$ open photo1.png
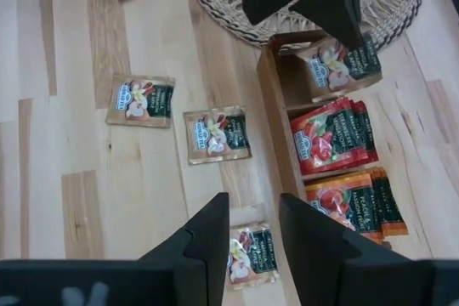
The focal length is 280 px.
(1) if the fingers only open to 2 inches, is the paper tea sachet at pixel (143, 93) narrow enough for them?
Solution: No
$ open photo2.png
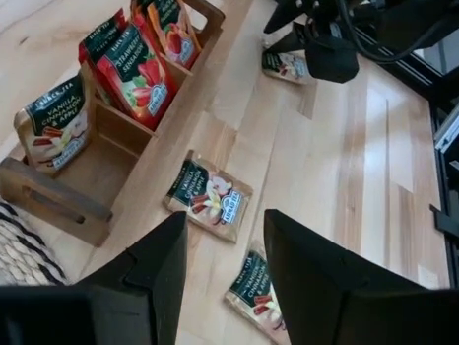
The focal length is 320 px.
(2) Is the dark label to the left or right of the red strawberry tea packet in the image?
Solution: left
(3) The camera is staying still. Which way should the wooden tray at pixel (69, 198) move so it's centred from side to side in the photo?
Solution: right
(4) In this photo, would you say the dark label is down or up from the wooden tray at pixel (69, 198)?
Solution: up
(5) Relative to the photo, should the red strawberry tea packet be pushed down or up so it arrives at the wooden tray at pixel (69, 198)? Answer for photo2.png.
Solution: down
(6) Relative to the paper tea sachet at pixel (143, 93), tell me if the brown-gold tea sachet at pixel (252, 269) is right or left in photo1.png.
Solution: right
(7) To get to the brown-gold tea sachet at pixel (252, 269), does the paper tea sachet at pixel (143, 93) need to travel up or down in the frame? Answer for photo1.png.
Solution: down
